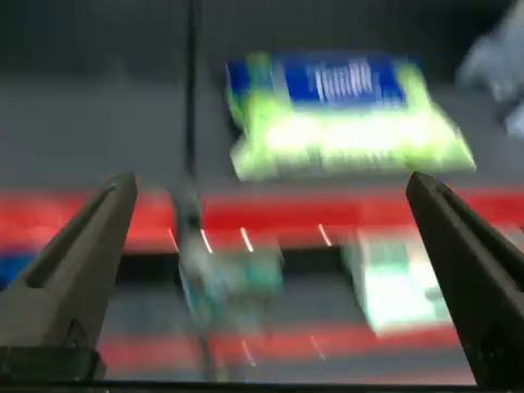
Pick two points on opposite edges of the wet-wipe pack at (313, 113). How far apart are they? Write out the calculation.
Physical span ≈ 17.1 cm
Edges: (233, 117), (437, 107)
Apparent span = √((437 - 233)² + (117 - 107)²) = 204 px
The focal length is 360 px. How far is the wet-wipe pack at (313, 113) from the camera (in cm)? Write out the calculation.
Distance from the camera = focal length × physical span / apparent span = 360 × 17.1 / 204 = 30.2 cm
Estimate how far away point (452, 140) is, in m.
0.288
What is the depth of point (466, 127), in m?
0.357
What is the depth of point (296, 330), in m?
0.627
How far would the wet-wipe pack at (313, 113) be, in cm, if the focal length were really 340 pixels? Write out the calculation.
Distance from the camera = focal length × physical span / apparent span = 340 × 17.1 / 204 = 28.5 cm
